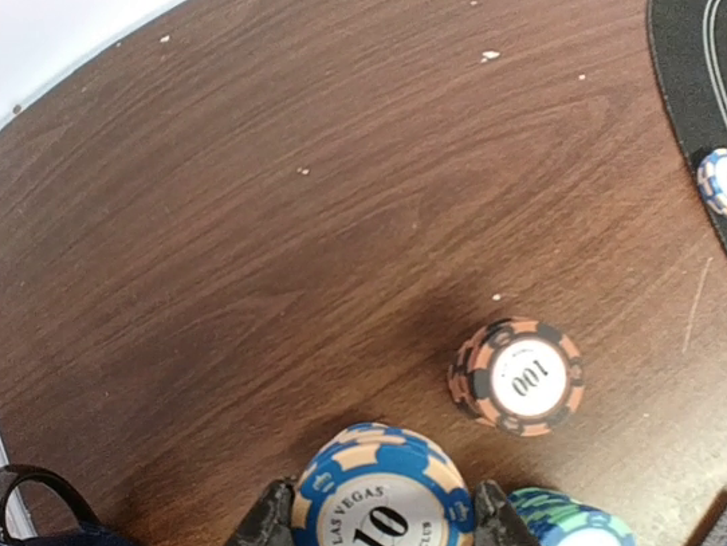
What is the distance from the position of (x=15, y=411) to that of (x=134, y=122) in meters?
0.185

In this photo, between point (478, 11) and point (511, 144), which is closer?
point (511, 144)

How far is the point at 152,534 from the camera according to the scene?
0.575 feet

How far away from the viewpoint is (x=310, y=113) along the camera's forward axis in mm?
230

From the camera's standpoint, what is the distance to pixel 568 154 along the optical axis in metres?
0.210

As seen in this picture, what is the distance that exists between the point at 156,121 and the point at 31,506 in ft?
0.770

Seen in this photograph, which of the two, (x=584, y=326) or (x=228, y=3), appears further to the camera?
(x=228, y=3)

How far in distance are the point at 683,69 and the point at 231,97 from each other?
0.929ft

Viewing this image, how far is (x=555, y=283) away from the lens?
19.3 centimetres

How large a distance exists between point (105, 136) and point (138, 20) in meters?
0.110

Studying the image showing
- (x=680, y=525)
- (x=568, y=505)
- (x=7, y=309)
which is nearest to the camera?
(x=568, y=505)

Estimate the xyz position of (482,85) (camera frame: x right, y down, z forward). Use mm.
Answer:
(64, -103, 226)

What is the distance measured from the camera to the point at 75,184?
0.768 feet

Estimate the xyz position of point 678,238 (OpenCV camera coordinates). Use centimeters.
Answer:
(16.1, -1.8, 19.2)

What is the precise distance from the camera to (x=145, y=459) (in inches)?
7.32

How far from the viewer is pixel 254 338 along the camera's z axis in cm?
19.8

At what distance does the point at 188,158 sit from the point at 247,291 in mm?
86

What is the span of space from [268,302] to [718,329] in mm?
223

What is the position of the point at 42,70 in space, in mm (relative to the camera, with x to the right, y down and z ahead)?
(-256, -159, 272)

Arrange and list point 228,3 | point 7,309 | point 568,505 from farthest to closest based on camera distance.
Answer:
point 228,3 > point 7,309 > point 568,505

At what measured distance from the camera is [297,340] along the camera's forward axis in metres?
0.196

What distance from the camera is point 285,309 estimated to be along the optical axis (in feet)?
0.658

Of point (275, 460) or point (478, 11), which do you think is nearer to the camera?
point (275, 460)
